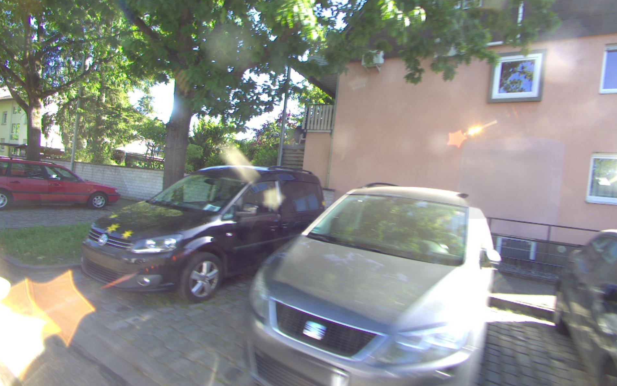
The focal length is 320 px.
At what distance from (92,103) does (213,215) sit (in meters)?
16.3

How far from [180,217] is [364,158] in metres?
8.72

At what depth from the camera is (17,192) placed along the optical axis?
9106mm

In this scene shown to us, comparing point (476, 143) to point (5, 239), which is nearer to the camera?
point (5, 239)

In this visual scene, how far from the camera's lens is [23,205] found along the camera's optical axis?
958 cm

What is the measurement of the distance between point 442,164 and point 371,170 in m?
2.45

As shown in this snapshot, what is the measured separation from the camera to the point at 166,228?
3862 millimetres

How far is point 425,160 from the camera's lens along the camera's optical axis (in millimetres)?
10845

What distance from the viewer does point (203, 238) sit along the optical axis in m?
3.99

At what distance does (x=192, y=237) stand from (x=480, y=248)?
314cm

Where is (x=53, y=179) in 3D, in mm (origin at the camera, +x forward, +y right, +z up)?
(10220, -8095, 414)

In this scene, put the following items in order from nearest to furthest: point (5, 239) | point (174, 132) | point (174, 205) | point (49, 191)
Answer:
point (174, 205) < point (5, 239) < point (174, 132) < point (49, 191)

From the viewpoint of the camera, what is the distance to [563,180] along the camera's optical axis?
8.97 meters

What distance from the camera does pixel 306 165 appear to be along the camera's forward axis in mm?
13446

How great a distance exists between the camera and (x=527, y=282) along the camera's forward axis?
6597mm

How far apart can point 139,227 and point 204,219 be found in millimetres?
736

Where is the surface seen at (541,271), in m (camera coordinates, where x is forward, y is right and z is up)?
(8.06, 5.94, -1.92)

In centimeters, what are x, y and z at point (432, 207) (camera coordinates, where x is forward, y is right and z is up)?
(332, 129, -14)

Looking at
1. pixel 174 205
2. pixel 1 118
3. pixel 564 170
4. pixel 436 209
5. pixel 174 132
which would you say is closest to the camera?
pixel 436 209

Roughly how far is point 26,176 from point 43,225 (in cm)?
287

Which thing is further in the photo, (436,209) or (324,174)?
(324,174)

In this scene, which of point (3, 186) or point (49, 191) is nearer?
point (3, 186)

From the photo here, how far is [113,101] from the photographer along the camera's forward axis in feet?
61.5
